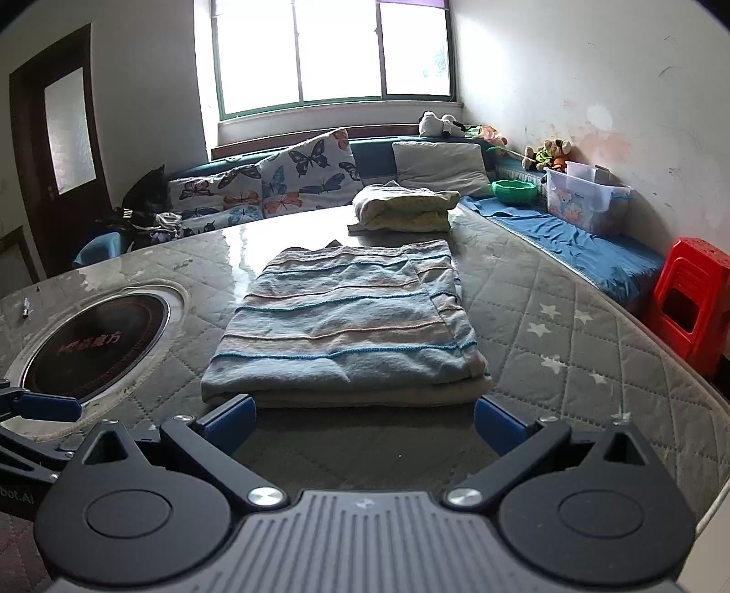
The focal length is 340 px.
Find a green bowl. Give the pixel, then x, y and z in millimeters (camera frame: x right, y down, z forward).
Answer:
(516, 192), at (808, -664, 1602)

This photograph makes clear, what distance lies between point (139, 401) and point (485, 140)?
93.88 inches

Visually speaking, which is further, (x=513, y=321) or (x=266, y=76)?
(x=266, y=76)

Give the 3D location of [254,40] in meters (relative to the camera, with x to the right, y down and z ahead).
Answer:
(-0.904, -2.238, 1.945)

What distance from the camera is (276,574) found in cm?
3.9

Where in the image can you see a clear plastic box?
(589, 201)

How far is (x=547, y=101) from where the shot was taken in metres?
1.53

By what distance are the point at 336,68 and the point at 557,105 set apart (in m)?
1.75

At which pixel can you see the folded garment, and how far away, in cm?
(351, 319), 28.2 cm

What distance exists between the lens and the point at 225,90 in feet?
6.97

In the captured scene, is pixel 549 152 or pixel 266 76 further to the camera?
pixel 266 76

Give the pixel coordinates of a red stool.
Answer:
(689,301)

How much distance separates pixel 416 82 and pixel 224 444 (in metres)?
3.12

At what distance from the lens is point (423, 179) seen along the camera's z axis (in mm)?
1891

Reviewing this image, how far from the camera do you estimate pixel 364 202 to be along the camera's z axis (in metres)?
0.50

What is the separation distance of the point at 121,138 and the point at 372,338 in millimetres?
2327

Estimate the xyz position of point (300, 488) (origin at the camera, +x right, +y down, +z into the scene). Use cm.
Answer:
(-4.0, 10.6, 18.7)

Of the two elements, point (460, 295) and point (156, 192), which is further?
point (156, 192)

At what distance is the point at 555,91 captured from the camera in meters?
1.43

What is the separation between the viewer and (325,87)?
230.1 centimetres

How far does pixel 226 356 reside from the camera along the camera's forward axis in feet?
0.84
